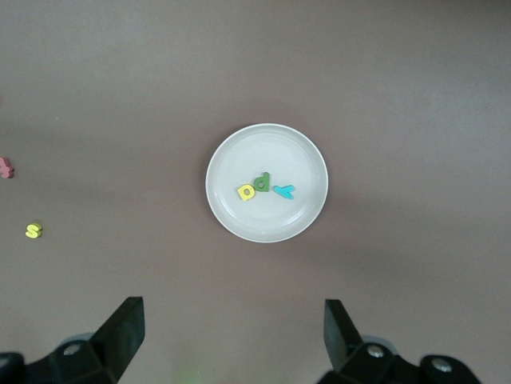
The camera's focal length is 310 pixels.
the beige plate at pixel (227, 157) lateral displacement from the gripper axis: Left: 4 cm.
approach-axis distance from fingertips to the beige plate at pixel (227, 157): 35 cm.
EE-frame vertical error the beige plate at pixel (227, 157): Up: 8 cm.
